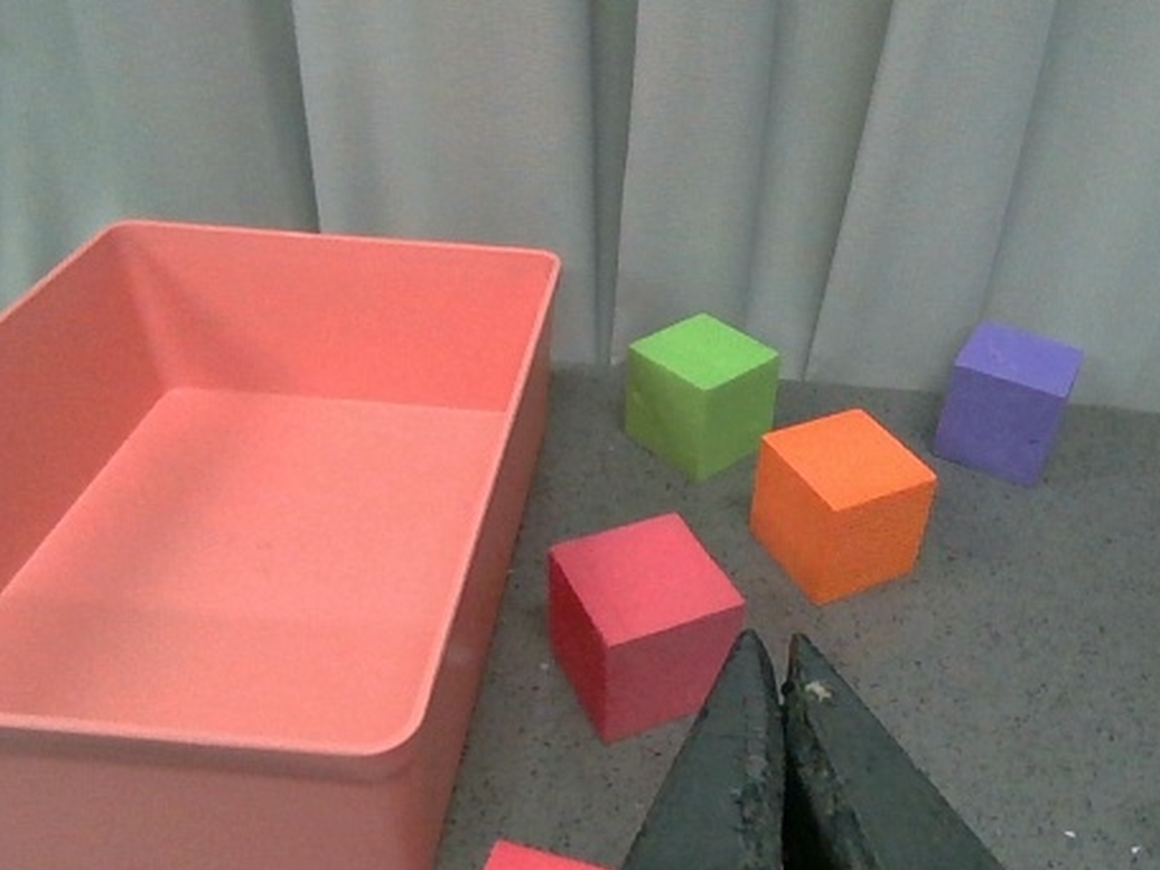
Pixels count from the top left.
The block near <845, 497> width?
97 mm
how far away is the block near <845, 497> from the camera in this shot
462 mm
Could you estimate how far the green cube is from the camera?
538 mm
